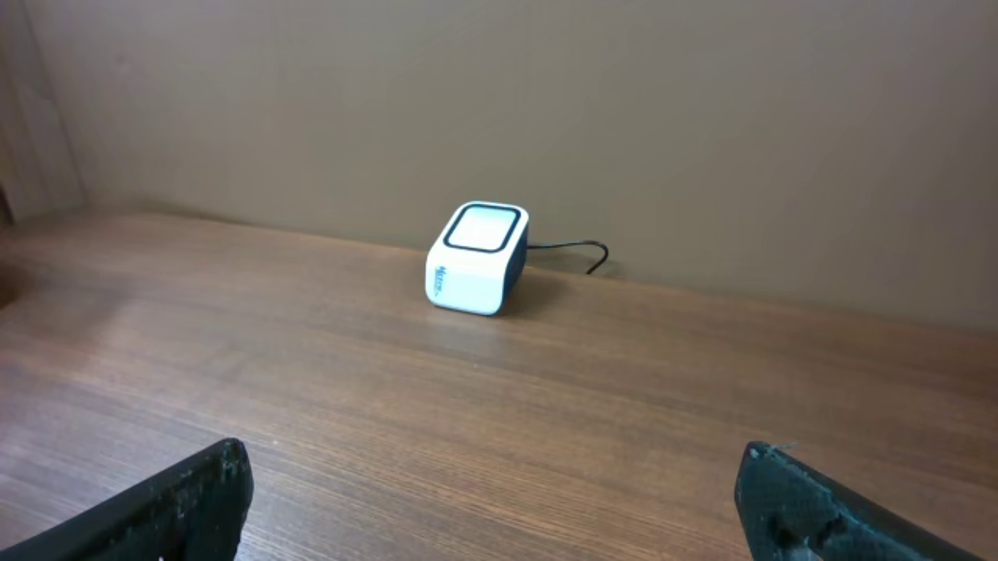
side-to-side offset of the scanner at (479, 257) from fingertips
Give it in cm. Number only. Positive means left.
1.8
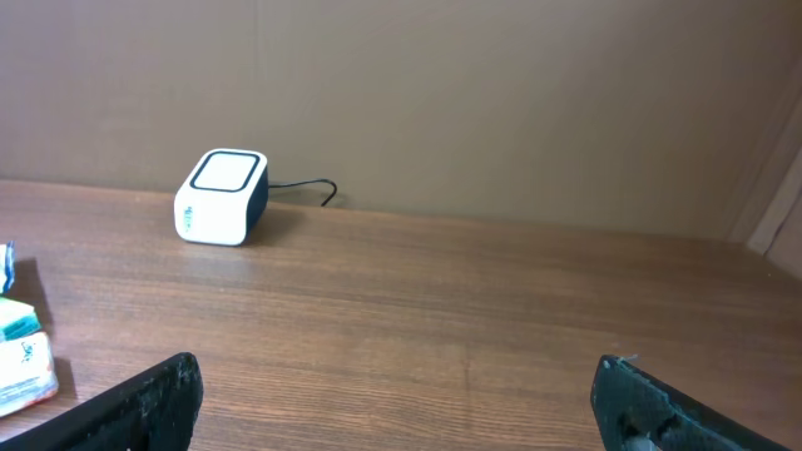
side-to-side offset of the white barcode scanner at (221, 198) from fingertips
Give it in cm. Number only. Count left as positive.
21.4
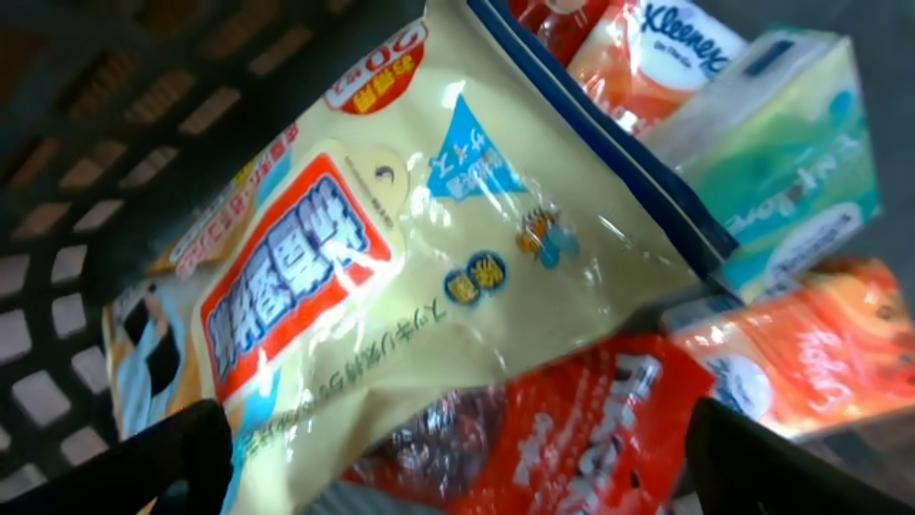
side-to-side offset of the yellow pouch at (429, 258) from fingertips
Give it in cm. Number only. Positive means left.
0.7
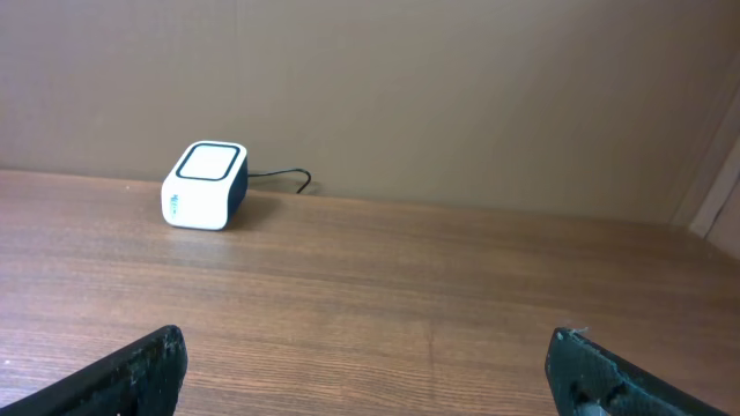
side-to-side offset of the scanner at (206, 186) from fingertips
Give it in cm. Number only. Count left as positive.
21.2
